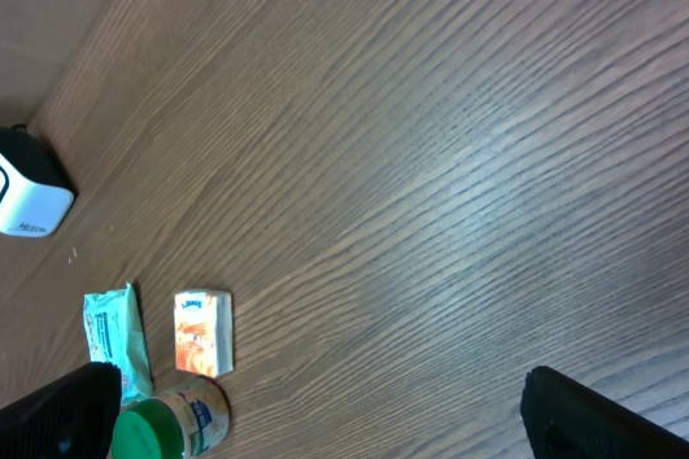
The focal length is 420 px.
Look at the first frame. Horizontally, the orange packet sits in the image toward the left.
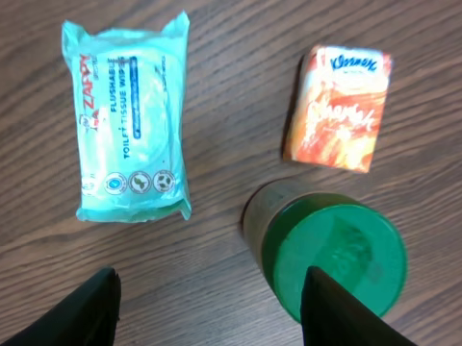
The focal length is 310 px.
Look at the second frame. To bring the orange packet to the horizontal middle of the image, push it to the left.
